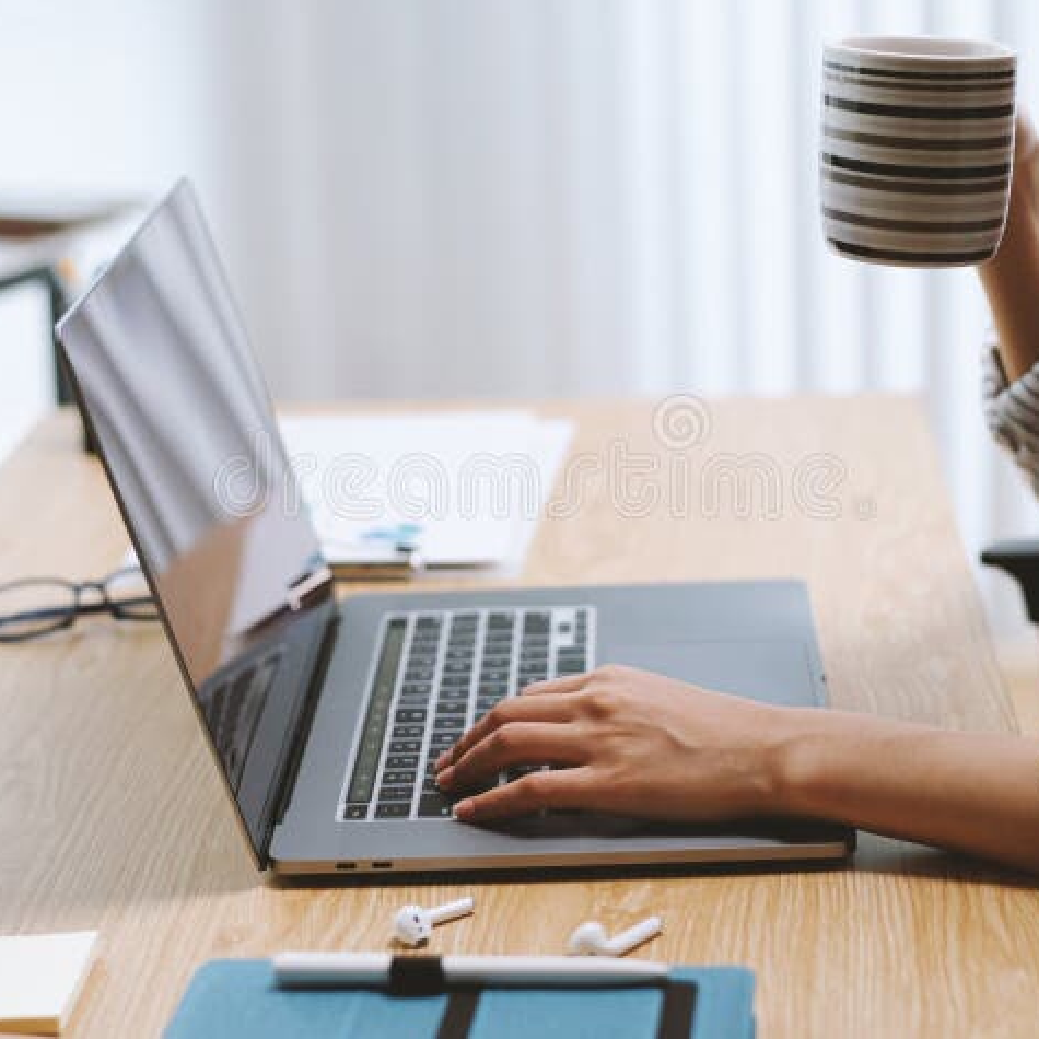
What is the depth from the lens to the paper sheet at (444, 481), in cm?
142.6
